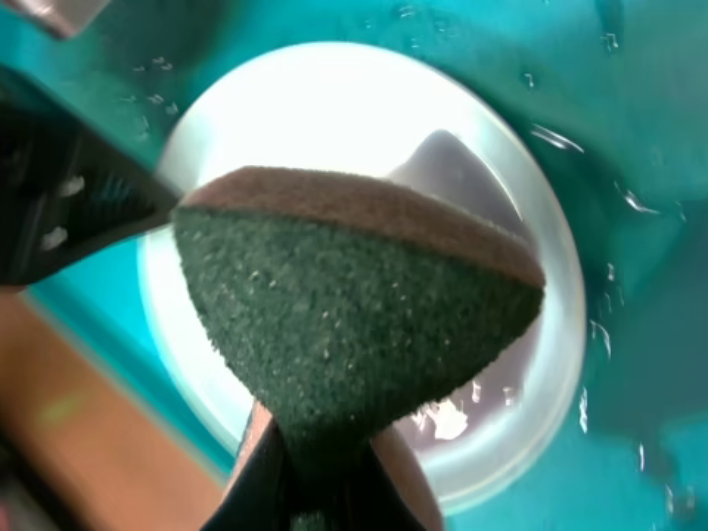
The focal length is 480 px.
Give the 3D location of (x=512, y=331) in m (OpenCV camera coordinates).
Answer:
(0.022, 0.009, 0.068)

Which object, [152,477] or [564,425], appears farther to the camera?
[152,477]

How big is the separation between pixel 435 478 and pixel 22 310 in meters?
0.295

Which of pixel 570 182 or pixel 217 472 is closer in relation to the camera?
pixel 570 182

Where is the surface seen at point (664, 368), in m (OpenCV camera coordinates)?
(0.099, 0.033, 0.162)

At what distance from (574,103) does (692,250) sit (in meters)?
0.056

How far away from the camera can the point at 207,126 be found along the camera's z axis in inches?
7.96

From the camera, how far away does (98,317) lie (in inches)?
11.08

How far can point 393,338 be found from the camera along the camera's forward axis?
0.222 ft

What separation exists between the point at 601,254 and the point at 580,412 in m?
0.058

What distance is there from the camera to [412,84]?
17.0 cm

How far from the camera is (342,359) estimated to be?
0.069 meters

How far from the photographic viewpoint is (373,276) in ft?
0.215

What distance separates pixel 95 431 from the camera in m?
0.312

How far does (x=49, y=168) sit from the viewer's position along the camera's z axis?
0.142 meters

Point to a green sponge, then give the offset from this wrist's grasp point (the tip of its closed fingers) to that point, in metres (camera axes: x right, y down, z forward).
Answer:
(347,309), offset (0.007, -0.028, -0.028)

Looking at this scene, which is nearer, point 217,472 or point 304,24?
point 304,24
